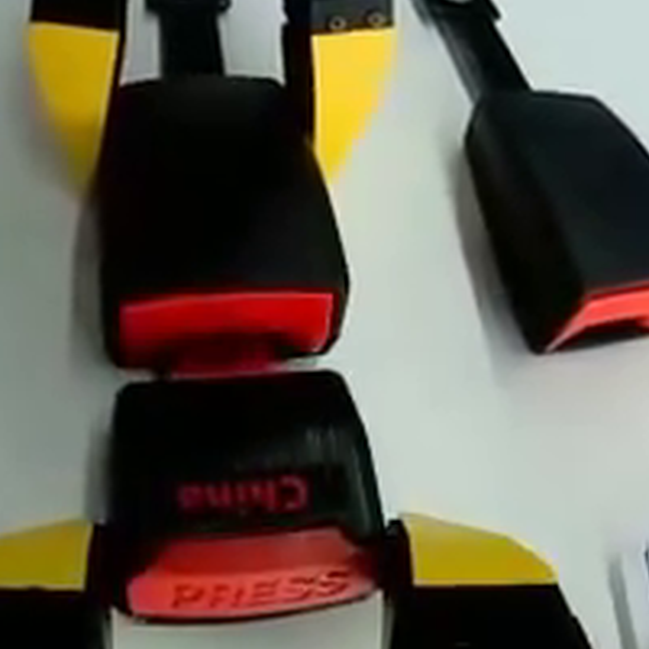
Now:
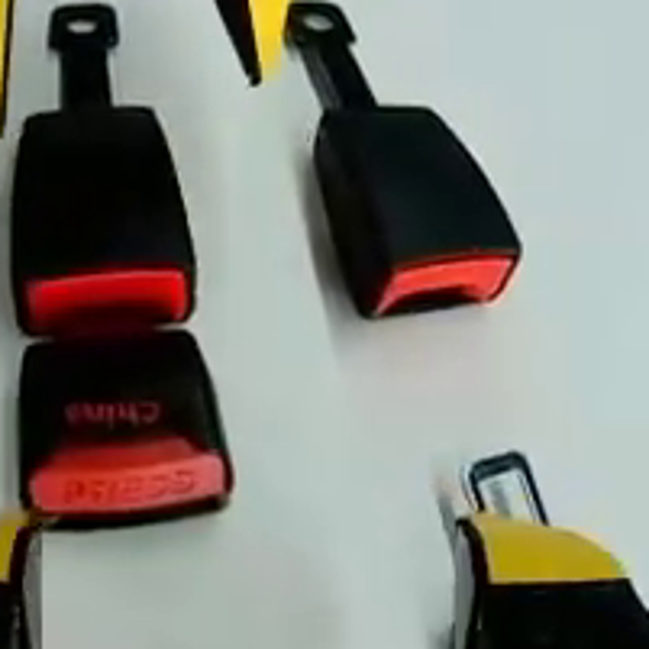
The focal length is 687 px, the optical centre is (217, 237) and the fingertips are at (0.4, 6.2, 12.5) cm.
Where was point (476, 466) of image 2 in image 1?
out of view
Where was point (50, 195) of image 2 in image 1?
[152, 183]
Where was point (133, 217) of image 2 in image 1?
[263, 224]
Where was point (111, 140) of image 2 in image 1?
[228, 121]
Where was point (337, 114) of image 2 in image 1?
[490, 102]
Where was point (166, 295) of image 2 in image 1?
[307, 322]
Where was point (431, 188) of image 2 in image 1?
[615, 200]
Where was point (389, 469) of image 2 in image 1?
[562, 541]
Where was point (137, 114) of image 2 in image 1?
[256, 87]
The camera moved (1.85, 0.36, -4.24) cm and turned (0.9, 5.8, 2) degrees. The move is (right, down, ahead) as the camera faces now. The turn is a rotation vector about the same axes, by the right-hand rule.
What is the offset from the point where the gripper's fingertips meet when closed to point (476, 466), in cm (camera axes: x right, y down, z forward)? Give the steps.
Same point in image 1: out of view, so can't triangulate
Estimated depth ≈ 17.9 cm
Right of the camera ≈ 7.4 cm
Down from the camera ≈ 6.6 cm
From the fingertips = (right, down, depth) - fingertips = (7.4, 6.6, 17.9) - (0.4, 6.2, 12.5) = (7.0, 0.4, 5.4) cm
Would closing now pinch that exact spot? no
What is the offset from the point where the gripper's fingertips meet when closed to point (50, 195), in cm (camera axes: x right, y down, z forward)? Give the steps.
Same point in image 1: (152, 183)
Lens distortion: too large to triangulate
Estimated depth ≈ 18.4 cm
Right of the camera = (x - centre x) × depth / focal length = (50 - 217) × 18.4 / 687 = -4.5 cm
Down from the camera = (y - centre y) × depth / focal length = (195 - 237) × 18.4 / 687 = -1.1 cm
From the fingertips = (right, down, depth) - fingertips = (-4.5, -1.1, 18.4) - (0.4, 6.2, 12.5) = (-4.9, -7.3, 5.9) cm
Would closing now pinch that exact spot? no
